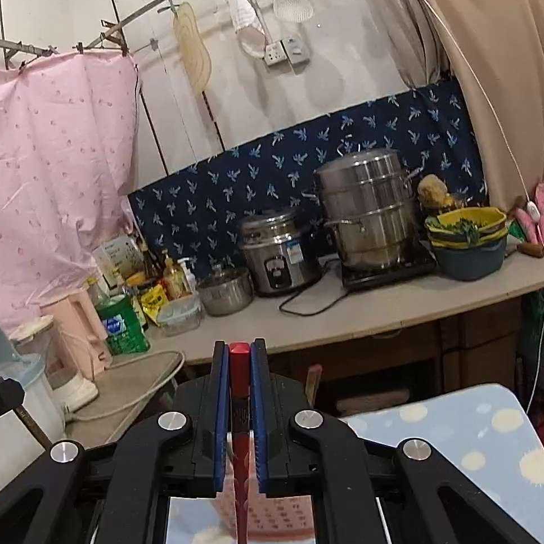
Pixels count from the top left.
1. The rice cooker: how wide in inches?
I'd put it at 7.6 inches.
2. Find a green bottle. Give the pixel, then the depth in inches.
x=124, y=325, 39.0 inches
